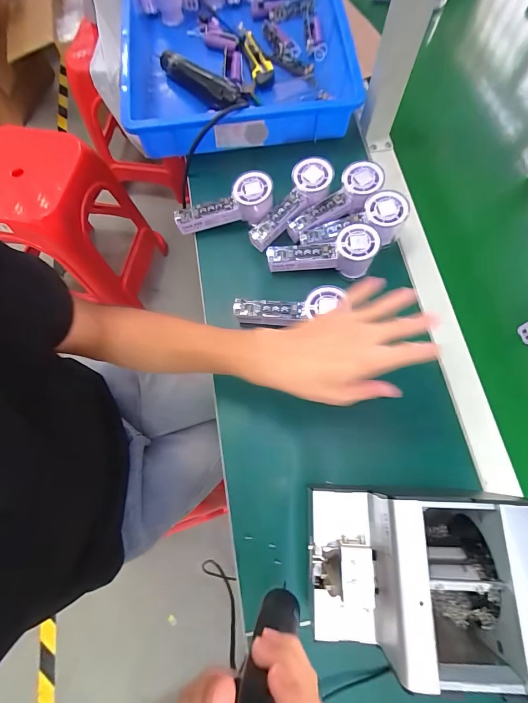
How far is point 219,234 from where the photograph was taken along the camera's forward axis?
0.53 meters

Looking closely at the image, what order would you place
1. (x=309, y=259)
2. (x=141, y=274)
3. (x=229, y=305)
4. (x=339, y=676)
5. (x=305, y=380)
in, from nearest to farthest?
(x=305, y=380) < (x=339, y=676) < (x=309, y=259) < (x=229, y=305) < (x=141, y=274)

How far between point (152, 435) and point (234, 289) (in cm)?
28.5

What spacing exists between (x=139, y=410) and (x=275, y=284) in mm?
308

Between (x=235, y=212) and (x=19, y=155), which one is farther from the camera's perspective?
(x=19, y=155)

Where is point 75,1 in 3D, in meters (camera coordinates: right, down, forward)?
(-0.953, -1.769, 1.724)

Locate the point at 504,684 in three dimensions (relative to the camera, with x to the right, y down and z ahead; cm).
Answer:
(16.6, 23.0, 23.5)

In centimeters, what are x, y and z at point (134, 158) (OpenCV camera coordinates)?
(-56.8, -84.6, 149.5)

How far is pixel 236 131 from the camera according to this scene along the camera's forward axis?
0.55 metres

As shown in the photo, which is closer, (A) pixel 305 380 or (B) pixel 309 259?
(A) pixel 305 380

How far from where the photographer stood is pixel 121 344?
377mm

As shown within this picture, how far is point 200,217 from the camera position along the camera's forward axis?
508 millimetres

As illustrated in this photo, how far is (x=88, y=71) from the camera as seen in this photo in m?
1.20

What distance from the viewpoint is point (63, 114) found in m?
2.01

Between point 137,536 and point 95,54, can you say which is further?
point 95,54

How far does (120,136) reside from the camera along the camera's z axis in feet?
4.72

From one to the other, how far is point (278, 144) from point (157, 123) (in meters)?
0.20

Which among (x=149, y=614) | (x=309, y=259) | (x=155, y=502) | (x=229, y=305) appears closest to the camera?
(x=309, y=259)

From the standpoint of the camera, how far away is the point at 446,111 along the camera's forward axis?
916 mm

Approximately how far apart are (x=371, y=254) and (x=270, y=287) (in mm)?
180

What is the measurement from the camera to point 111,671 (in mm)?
947

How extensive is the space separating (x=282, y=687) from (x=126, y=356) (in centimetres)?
31.2

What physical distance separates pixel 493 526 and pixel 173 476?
422 mm
